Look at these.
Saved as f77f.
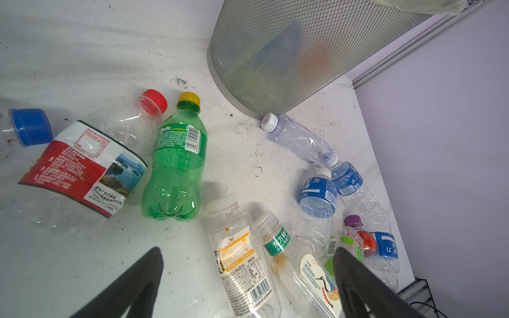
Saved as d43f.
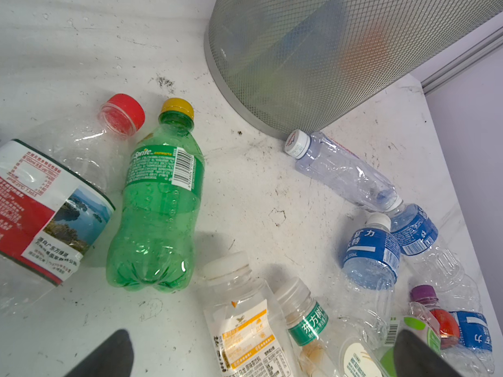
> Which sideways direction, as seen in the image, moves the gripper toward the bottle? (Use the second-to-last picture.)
left
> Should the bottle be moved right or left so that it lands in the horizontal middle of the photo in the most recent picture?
right
